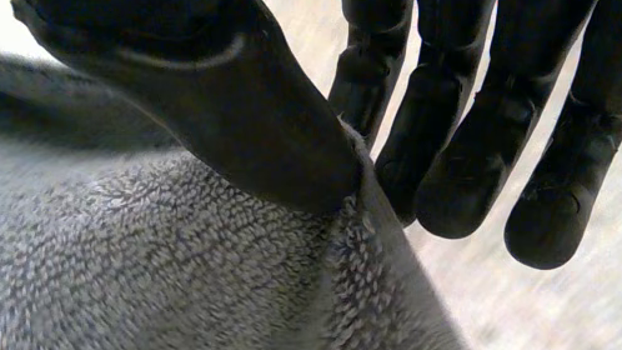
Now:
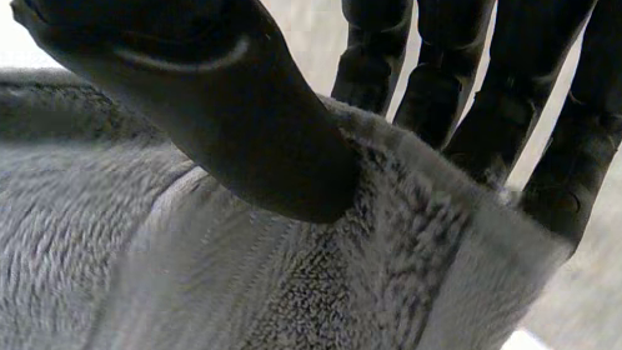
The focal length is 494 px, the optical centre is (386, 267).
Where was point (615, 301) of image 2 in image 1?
out of view
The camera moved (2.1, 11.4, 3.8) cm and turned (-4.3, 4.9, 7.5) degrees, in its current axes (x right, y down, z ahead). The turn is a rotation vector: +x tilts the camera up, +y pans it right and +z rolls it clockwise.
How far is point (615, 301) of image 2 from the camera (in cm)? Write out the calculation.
Same point in image 1: out of view, so can't triangulate
Depth ≈ 62.4 cm
